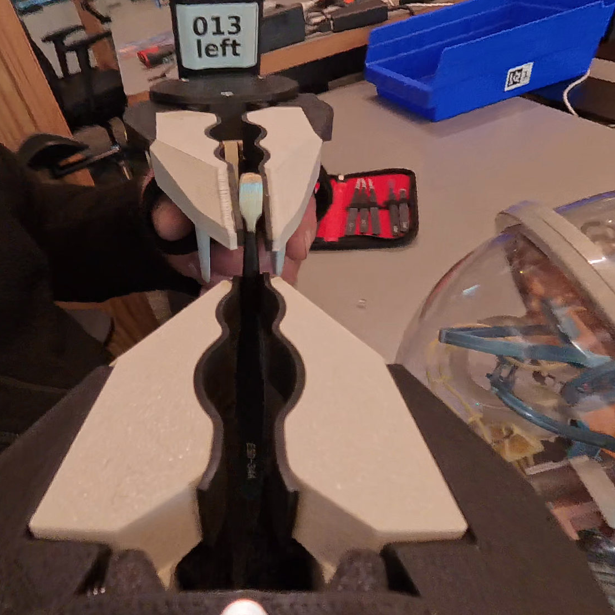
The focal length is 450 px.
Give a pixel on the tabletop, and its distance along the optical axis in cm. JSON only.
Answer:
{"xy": [438, 204], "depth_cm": 55.3}

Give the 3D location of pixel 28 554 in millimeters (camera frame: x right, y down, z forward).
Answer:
(-38, 33, 54)

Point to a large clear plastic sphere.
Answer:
(610, 366)

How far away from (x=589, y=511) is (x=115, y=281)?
35.0 cm

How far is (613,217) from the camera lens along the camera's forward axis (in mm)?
175

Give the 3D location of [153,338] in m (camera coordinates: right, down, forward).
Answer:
(-0.036, 0.007, 0.098)

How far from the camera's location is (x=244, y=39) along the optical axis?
0.230 m

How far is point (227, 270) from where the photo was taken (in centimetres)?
19.9

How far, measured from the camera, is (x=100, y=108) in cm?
231.7

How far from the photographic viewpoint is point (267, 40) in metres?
0.833

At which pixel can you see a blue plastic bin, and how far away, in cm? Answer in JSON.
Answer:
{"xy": [489, 43], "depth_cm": 67.1}

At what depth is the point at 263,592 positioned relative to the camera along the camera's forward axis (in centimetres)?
5.1

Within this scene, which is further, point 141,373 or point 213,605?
point 141,373

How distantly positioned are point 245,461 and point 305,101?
0.556 feet

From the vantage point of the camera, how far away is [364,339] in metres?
0.406

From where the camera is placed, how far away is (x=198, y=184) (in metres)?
0.138

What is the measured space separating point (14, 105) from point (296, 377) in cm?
77.5
